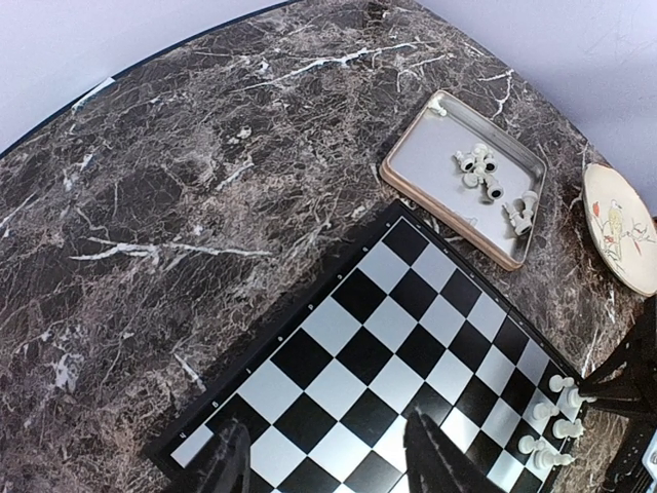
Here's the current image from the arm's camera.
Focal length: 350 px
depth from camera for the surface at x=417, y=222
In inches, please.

It's 11.6 inches away.

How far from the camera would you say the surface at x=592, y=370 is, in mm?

284 millimetres.

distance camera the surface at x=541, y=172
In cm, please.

It's about 36.8 centimetres away.

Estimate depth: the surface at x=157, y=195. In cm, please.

It's 27.9 centimetres away.

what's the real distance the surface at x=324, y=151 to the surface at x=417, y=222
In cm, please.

About 11.0 centimetres.

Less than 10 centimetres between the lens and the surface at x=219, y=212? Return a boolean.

false

